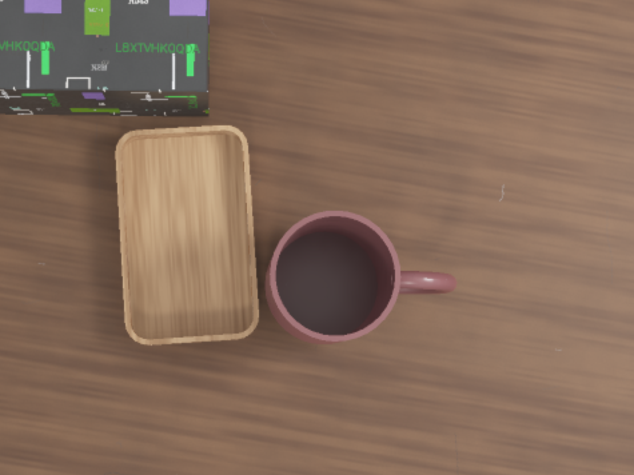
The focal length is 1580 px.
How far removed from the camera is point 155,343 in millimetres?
918

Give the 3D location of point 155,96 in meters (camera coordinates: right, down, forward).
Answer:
(-0.090, -0.078, 0.881)

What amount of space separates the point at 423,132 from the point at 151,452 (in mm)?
251

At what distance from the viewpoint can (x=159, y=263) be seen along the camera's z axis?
3.083 ft

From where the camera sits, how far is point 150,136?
937 millimetres

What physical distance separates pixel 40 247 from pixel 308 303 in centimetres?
16.2

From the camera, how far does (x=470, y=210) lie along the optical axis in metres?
0.957

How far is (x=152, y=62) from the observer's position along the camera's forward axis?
864 mm

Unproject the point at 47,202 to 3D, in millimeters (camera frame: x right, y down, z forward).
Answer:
(-160, -21, 942)

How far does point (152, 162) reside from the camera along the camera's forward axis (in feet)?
3.099

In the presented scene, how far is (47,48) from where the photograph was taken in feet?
2.825

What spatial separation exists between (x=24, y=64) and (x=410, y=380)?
11.51 inches

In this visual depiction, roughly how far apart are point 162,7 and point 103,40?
37mm

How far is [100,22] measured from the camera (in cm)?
86.4

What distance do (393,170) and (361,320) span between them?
0.093 m

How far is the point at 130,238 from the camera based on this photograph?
94.0 cm

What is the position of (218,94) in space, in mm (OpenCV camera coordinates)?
(-59, -86, 953)
